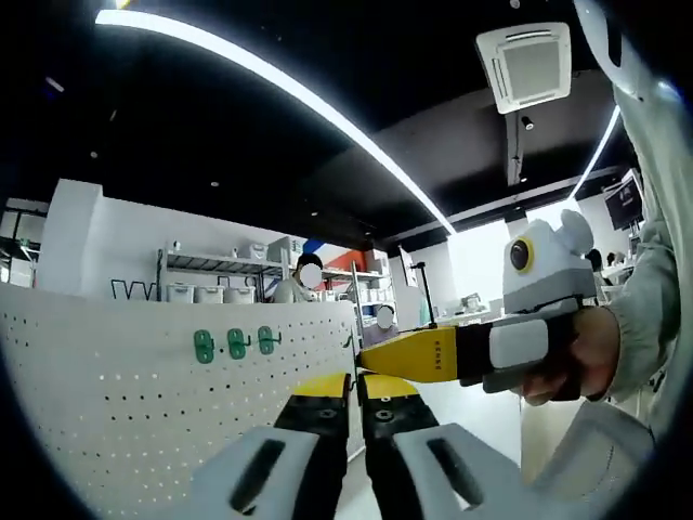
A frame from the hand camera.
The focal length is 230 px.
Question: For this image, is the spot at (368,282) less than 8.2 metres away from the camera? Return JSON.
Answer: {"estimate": true}

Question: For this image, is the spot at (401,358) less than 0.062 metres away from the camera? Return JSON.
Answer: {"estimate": false}

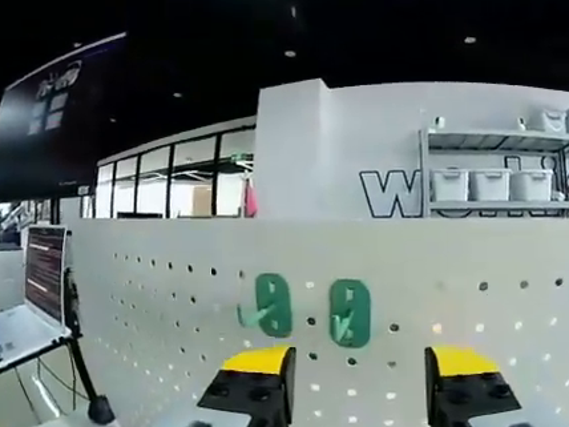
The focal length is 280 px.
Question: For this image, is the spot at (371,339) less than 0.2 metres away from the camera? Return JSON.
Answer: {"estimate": true}

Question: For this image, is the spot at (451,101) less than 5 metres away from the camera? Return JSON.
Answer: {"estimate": true}

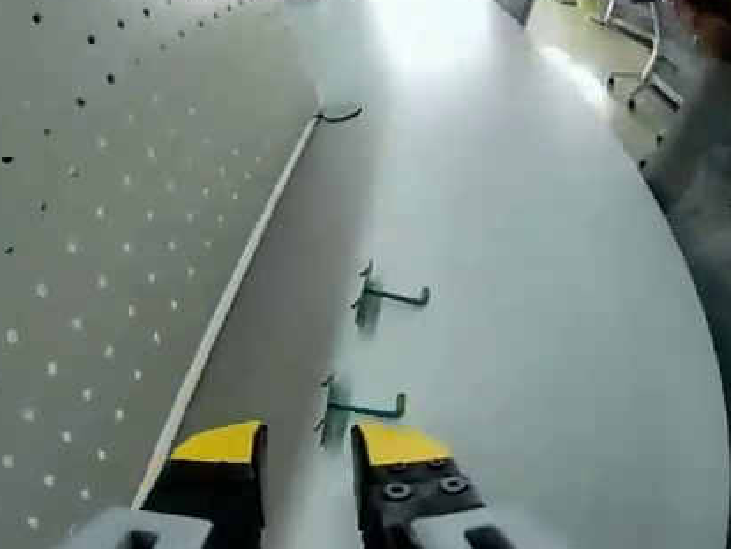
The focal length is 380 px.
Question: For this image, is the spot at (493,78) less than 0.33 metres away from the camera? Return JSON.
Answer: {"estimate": false}

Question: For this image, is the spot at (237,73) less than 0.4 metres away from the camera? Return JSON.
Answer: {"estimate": true}

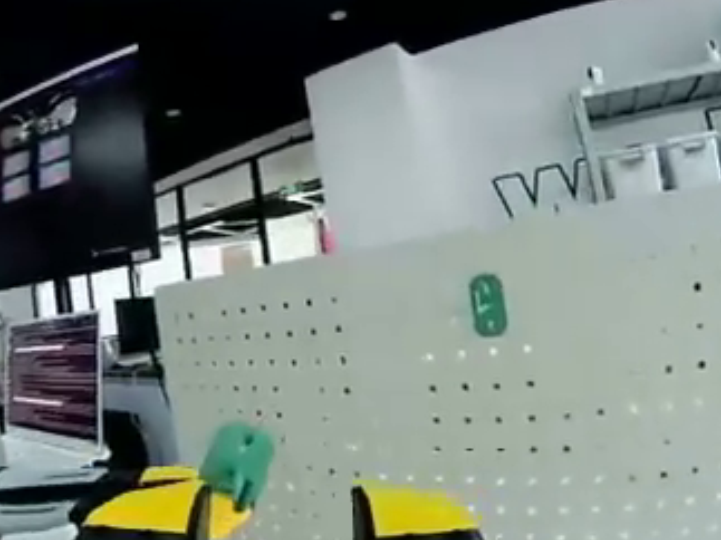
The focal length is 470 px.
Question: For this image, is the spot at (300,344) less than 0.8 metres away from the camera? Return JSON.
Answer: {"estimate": true}

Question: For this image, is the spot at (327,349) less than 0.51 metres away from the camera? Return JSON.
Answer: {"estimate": true}

